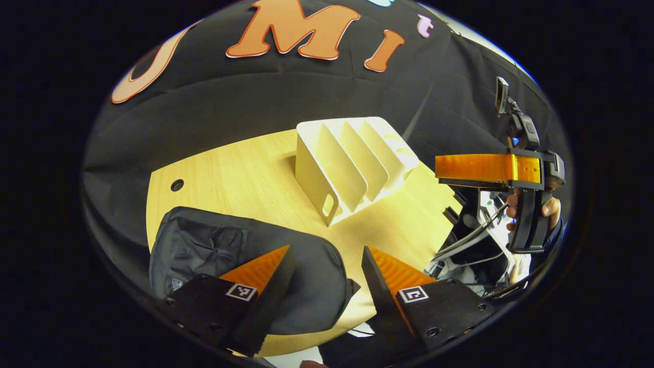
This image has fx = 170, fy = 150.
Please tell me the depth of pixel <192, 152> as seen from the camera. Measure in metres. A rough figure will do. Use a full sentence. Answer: In camera coordinates, pixel <192, 152> has a depth of 0.47 metres.
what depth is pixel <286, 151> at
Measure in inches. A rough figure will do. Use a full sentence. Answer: Pixel <286, 151> lies at roughly 24 inches from the camera.
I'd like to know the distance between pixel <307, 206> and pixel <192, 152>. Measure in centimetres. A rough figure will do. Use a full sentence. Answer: Taking depth into account, pixel <307, 206> and pixel <192, 152> are 52 centimetres apart.
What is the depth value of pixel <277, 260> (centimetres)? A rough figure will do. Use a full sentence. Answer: The distance from the camera to pixel <277, 260> is 11 centimetres.
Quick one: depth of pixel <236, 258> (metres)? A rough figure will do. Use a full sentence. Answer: From the viewpoint of this photo, pixel <236, 258> is 0.29 metres away.
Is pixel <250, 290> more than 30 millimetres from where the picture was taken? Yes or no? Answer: Yes
